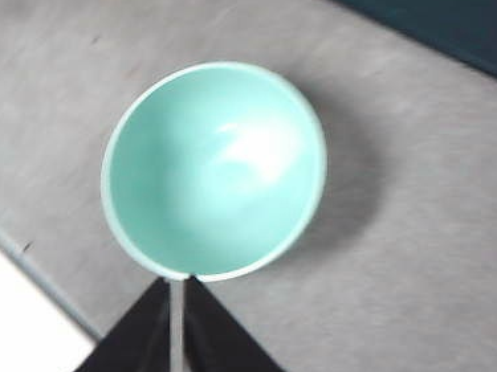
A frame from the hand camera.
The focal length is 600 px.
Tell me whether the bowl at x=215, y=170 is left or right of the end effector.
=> right
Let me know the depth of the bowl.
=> ~36.4 centimetres
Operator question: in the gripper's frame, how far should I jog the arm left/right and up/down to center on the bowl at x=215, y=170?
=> 2.5 centimetres to the right, 6.9 centimetres down
